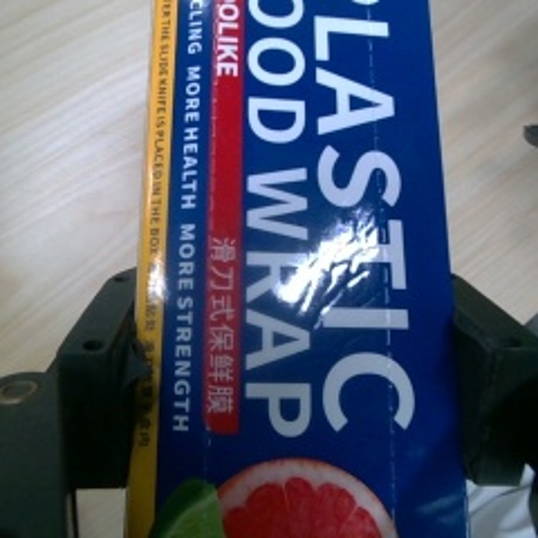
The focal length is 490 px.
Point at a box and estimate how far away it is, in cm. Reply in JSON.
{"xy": [297, 440], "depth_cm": 7.9}
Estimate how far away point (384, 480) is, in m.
0.08
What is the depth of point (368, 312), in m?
0.09
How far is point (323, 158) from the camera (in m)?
0.09
